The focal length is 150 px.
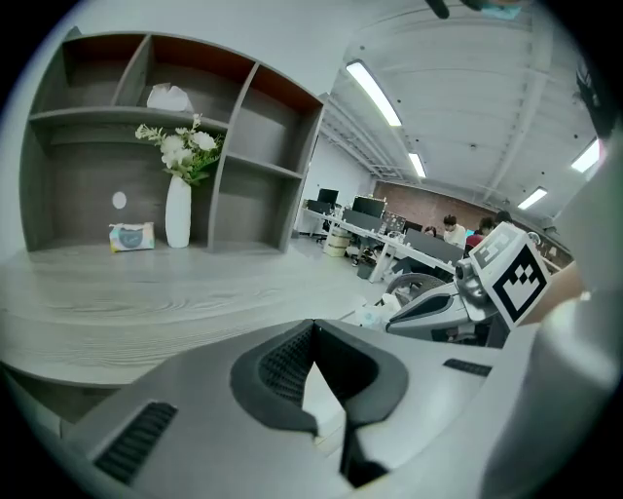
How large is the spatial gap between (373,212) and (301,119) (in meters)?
2.082

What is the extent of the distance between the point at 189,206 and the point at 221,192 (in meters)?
0.119

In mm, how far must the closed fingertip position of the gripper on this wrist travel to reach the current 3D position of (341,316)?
199

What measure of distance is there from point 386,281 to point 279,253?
2488 millimetres

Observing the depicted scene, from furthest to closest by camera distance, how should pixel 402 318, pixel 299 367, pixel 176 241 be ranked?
pixel 176 241 > pixel 402 318 > pixel 299 367

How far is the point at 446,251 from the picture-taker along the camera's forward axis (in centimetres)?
143.8

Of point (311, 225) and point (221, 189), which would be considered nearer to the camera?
point (221, 189)

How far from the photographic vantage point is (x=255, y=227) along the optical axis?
21.17 inches

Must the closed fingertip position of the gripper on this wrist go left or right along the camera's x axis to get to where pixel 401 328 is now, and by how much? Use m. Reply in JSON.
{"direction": "right", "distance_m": 0.099}

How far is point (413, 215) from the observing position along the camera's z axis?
12.741 ft

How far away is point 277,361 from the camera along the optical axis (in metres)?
0.061

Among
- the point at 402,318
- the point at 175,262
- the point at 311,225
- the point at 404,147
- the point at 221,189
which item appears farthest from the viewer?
the point at 311,225

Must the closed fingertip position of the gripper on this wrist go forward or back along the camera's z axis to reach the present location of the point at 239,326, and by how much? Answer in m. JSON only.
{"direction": "forward", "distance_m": 0.086}

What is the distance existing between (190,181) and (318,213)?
9.283ft

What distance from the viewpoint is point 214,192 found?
0.312 m

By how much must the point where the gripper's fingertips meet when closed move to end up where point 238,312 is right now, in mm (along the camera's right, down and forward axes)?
(-129, 48, 109)

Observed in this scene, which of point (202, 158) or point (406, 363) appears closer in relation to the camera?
point (406, 363)

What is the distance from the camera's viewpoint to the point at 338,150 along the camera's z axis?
3380 millimetres

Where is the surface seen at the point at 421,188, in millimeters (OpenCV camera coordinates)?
(3321, -1885, 3650)

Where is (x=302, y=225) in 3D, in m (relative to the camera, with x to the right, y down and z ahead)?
(-0.211, -0.613, 3.519)

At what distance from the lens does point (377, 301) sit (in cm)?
175.7

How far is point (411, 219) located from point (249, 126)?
15.907ft

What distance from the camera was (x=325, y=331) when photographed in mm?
83

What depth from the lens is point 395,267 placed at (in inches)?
88.01

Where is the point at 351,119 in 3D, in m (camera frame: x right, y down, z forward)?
(0.754, -2.428, 2.130)

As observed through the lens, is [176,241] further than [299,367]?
Yes

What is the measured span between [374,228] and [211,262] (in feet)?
7.404
